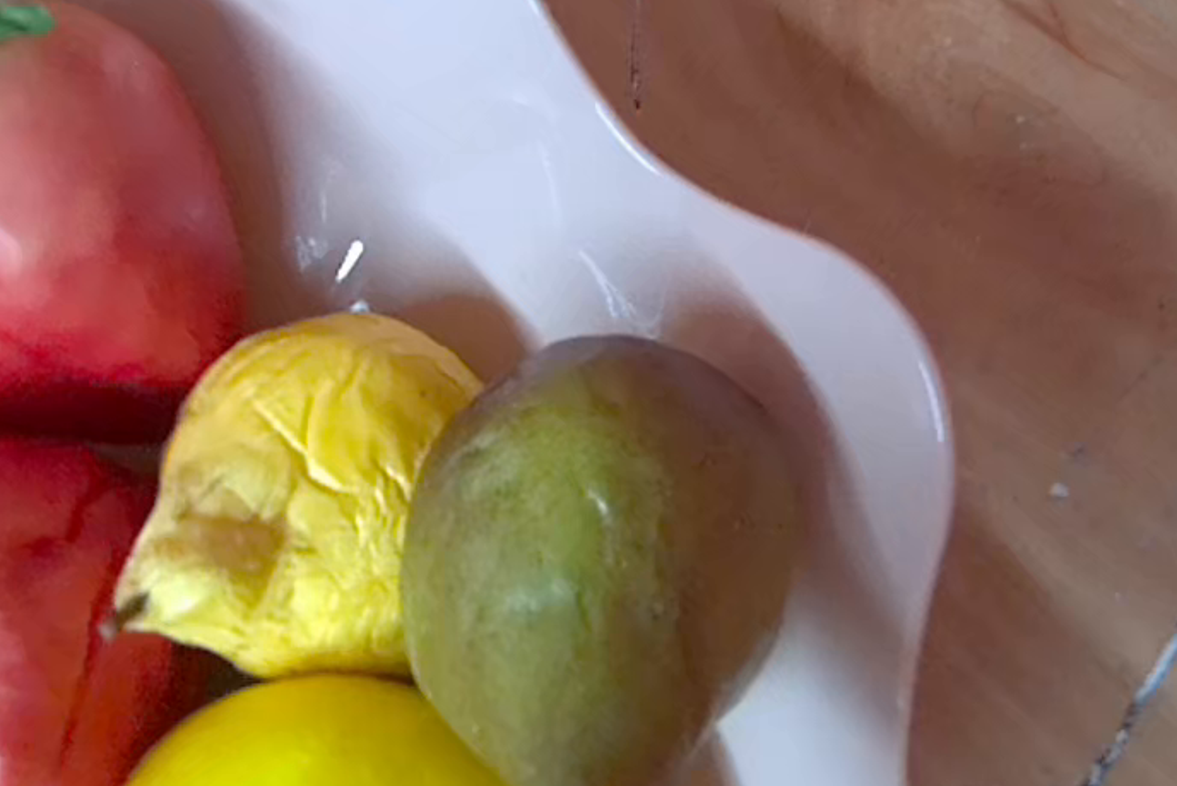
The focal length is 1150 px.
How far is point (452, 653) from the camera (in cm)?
13.3
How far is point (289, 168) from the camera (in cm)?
19.7
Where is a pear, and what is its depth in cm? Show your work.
Location: (606, 529)
Opposite edges: (476, 750), (714, 366)
Span in the image = √((714 − 476)² + (750 − 366)²) = 452 px
Physical span ≈ 5.1 cm
Depth = focal length × physical span / span in the image = 1150 × 5.1 / 452 = 13.0 cm
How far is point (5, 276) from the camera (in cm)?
16.0
